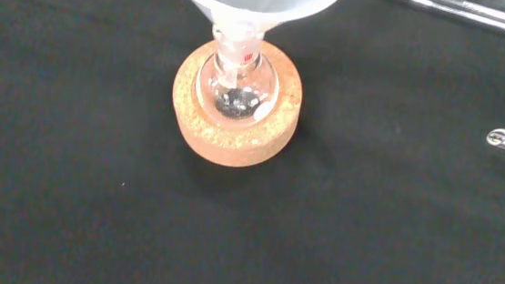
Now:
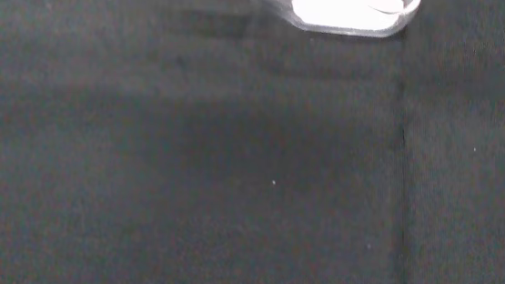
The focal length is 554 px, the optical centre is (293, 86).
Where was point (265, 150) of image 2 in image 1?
out of view
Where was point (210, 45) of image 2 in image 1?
out of view
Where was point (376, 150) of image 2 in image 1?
out of view
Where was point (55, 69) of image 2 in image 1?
[413, 184]
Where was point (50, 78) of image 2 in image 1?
[411, 191]
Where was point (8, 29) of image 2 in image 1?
[375, 145]
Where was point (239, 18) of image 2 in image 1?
out of view
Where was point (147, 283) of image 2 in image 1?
out of view
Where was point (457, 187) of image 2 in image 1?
out of view
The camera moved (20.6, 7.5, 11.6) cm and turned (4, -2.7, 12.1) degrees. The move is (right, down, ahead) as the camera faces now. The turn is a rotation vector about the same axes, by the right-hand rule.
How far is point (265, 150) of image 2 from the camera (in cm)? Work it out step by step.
In image 1: out of view, so can't triangulate
Depth by eye ≈ 20.3 cm
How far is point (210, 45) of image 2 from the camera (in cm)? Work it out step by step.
In image 1: out of view, so can't triangulate
Depth by eye ≈ 23.3 cm
